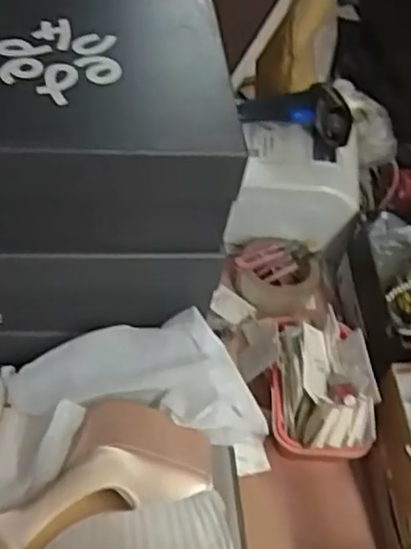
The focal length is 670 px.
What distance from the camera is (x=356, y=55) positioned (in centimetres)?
112.9

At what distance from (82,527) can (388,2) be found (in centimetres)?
86.0

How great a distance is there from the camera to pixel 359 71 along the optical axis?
1.14 meters

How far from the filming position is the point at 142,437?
0.65 m

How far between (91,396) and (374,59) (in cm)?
75.9

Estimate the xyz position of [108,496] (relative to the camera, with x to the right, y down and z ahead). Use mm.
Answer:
(-95, 215, 640)

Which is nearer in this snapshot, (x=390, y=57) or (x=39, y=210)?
(x=39, y=210)

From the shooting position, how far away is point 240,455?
2.363 feet

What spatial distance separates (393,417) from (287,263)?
0.848 feet

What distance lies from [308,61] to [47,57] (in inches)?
21.76

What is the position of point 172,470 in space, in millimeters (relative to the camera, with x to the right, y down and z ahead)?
(-33, 185, 632)

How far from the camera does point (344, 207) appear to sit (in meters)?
0.84

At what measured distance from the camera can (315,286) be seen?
2.779 feet

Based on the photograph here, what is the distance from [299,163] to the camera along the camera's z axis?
859 mm

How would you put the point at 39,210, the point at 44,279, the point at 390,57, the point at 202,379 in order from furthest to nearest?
the point at 390,57, the point at 202,379, the point at 44,279, the point at 39,210

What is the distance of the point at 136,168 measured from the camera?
1.693ft

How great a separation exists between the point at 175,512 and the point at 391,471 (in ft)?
0.72

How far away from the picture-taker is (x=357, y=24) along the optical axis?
3.573ft

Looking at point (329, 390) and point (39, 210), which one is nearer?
point (39, 210)

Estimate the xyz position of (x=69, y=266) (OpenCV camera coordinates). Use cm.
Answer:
(-12.3, -0.7, 59.0)

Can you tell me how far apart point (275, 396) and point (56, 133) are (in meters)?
0.38

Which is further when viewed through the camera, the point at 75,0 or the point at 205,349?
the point at 205,349

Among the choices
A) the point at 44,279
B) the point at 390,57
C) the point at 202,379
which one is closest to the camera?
the point at 44,279
